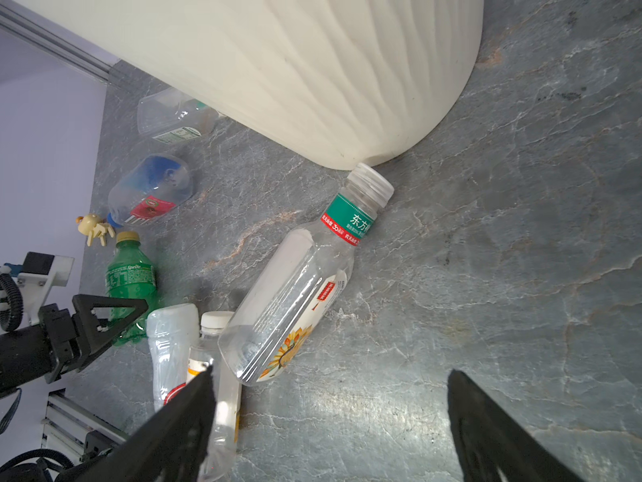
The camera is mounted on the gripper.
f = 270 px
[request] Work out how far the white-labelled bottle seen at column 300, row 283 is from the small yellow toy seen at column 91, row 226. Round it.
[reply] Roughly 56 cm in a straight line.
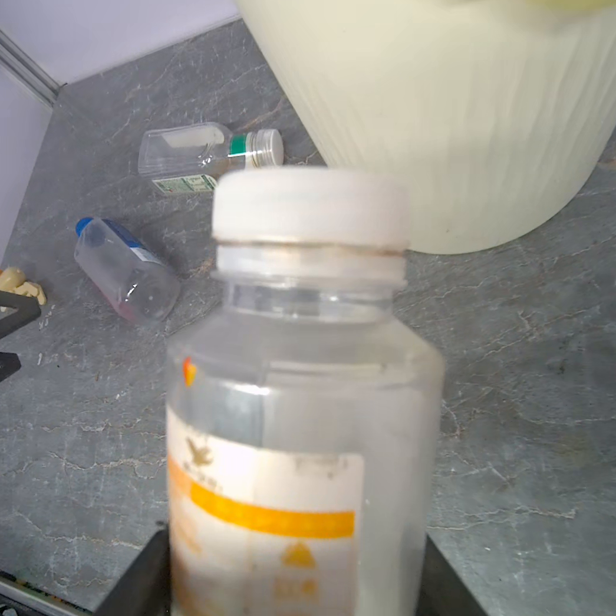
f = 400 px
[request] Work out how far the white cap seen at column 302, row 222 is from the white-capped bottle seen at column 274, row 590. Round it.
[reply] Roughly 6 cm in a straight line.
